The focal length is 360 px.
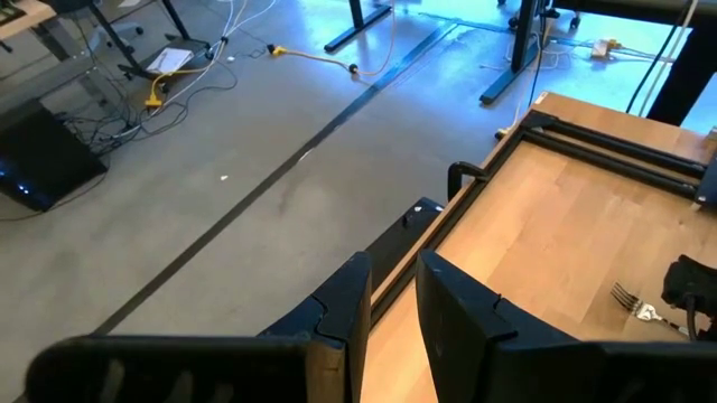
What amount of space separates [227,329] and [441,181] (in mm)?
1240

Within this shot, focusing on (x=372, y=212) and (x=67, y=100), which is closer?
(x=372, y=212)

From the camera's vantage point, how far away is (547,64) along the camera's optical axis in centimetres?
235.8

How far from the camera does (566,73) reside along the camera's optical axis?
2268mm

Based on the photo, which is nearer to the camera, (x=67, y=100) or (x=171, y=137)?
(x=171, y=137)

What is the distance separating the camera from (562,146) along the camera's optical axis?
72.6 cm

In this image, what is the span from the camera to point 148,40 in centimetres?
342.8

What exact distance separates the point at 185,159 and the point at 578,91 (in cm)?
247.9

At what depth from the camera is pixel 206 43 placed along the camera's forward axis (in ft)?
10.19

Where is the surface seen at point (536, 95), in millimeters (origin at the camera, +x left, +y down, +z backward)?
(-1053, -663, -2180)

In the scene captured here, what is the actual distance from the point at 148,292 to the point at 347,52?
2.17 m

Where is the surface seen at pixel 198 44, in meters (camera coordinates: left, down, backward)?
(1.407, -1.391, -3.105)

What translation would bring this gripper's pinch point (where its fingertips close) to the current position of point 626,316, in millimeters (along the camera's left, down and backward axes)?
(-376, 143, -413)

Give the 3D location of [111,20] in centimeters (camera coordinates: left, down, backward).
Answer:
(262.2, -193.4, -375.4)

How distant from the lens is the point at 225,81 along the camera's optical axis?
2.87 metres

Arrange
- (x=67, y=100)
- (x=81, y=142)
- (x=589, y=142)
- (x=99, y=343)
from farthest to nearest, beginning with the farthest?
(x=67, y=100) → (x=81, y=142) → (x=589, y=142) → (x=99, y=343)

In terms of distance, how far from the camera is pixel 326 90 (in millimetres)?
2569

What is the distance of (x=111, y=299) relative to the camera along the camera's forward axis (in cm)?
176.3

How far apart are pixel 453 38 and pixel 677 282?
8.765ft

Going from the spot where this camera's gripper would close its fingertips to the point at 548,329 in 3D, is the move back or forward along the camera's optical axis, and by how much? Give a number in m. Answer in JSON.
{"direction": "back", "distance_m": 0.050}

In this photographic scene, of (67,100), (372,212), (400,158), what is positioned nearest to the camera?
(372,212)

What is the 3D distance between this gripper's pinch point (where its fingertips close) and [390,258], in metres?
0.99

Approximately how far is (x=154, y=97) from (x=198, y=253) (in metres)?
1.66

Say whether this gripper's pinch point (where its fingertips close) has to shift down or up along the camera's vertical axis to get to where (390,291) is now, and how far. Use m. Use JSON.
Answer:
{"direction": "down", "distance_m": 0.125}

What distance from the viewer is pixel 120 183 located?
231.1 cm

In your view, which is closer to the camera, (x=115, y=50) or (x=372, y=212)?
(x=372, y=212)

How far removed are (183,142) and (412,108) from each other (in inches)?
61.55
